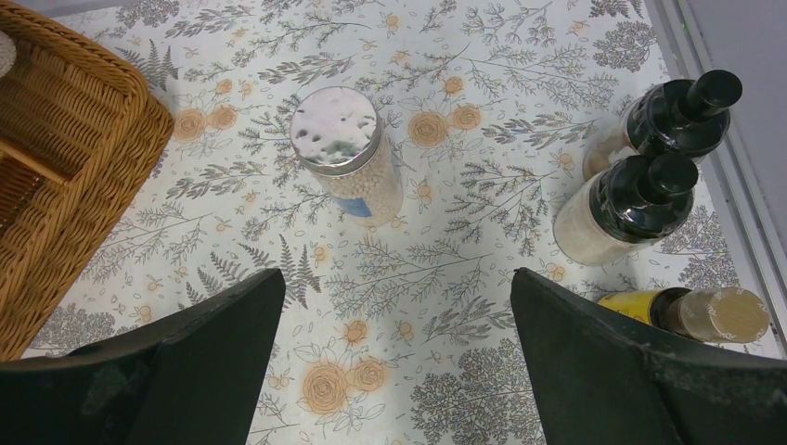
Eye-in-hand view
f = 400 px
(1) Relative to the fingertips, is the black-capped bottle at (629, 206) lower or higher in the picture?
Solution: higher
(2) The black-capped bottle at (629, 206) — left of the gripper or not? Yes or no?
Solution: no
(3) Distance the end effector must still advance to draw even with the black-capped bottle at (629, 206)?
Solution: 9.2 centimetres
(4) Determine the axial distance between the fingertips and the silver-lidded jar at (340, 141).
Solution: 11.7 centimetres
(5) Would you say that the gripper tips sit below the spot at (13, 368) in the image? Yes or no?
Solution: no
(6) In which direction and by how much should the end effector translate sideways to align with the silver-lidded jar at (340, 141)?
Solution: left 3.4 centimetres
